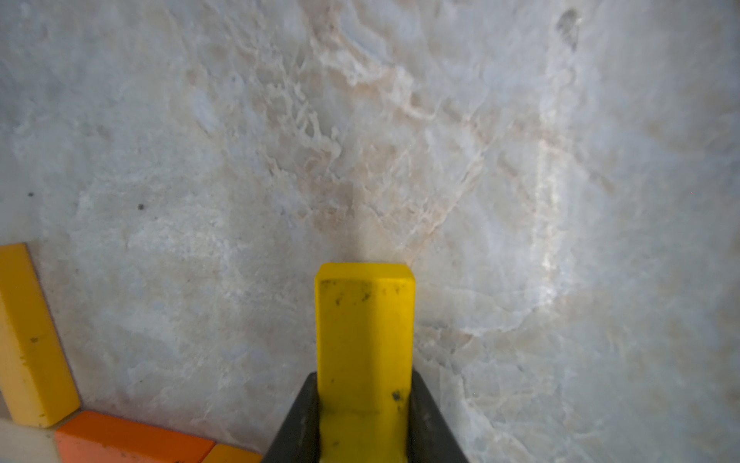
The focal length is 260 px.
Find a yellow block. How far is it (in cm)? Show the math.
Pixel: (363, 293)
Endpoints: (317, 363), (411, 363)
Span in pixels = 411 − 317 = 94 px
True span ≈ 2.9 cm
Distance = focal length × true span ÷ span in pixels = 260 × 2.9 ÷ 94 = 8.0 cm
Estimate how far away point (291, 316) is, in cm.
10.3
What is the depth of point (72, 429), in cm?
13.4
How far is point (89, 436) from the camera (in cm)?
13.0
